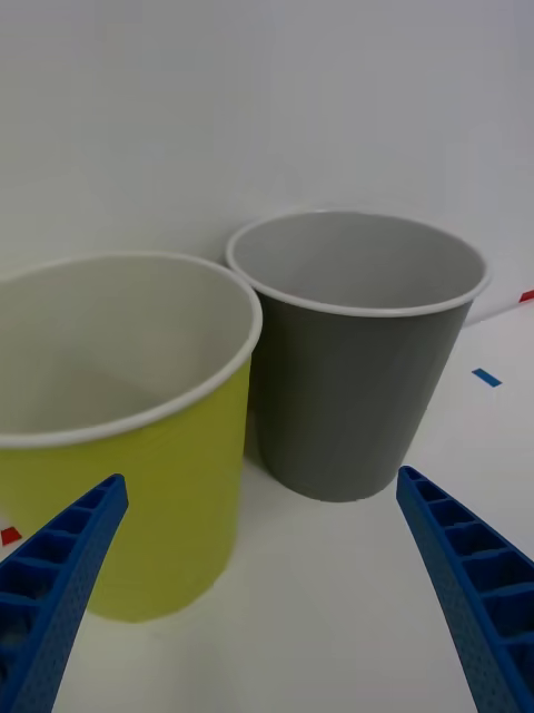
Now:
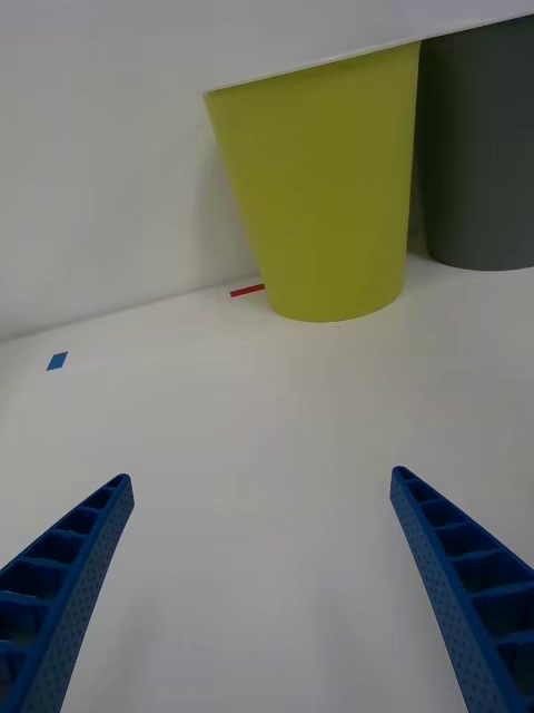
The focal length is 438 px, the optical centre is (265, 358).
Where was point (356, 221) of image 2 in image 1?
[174, 537]
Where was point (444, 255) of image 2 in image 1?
[279, 474]
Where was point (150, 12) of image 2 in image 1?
out of view
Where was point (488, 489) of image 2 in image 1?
out of view
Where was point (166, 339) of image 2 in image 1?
out of view
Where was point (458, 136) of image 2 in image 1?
[297, 387]
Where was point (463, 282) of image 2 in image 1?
[302, 526]
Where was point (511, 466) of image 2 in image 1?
out of view
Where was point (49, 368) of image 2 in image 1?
out of view
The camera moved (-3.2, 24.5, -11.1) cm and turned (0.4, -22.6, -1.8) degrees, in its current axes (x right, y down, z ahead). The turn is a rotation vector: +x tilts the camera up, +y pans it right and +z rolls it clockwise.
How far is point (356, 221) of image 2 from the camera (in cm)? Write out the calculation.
In image 1: (174, 537)
Lens distortion: small
With the camera's turn undone = (174, 537) rotated by (-0.4, 22.6, 1.8) degrees = (343, 539)
Shift in y = 539 - 221 = 318 px
Pixels from centre = 539 - 358 = 181 px
Depth = (focal length · move down - pixels from centre · move ahead) / shift = (438 · 24.5 - 181 · (-11.1)) / 318 = (10731 - (-2009.1)) / 318 = 12740.1 / 318 = 40.1 cm
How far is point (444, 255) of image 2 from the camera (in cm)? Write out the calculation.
In image 1: (279, 474)
Lens distortion: small
With the camera's turn undone = (279, 474) rotated by (-0.4, 22.6, 1.8) degrees = (460, 492)
Shift in y = 492 - 255 = 237 px
Pixels from centre = 492 - 358 = 134 px
Depth = (focal length · move down - pixels from centre · move ahead) / shift = (438 · 24.5 - 134 · (-11.1)) / 237 = (10731 - (-1487.4)) / 237 = 12218.4 / 237 = 51.6 cm
